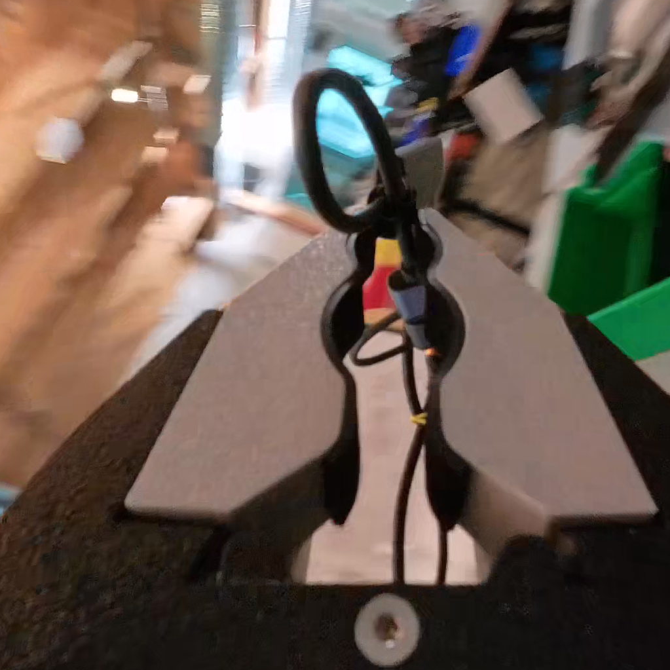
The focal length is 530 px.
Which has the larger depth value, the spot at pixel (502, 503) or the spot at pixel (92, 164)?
I think the spot at pixel (92, 164).

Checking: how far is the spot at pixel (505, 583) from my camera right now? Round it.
Approximately 6 centimeters.

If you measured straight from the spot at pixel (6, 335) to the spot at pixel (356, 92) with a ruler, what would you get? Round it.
Estimated: 490 centimeters.

